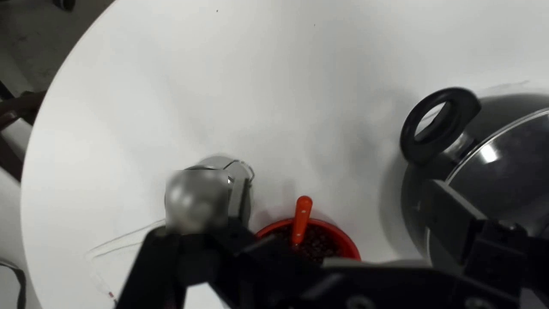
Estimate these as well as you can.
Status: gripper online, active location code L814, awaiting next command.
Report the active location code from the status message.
The active location code is L814.
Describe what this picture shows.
A dark gripper reaches over a white table that holds a red container with dark contents and an orange-red handle sticking out, a blurry silver object, and a dark pot with a lid and a black handle.
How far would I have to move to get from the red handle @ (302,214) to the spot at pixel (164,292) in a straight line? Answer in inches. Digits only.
11
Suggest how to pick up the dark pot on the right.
Grip its black loop handle and keep it level.
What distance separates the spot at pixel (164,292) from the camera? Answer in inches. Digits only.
3
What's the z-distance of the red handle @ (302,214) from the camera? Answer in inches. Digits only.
14
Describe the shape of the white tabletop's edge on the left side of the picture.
The edge is rounded, curving like part of a circle.
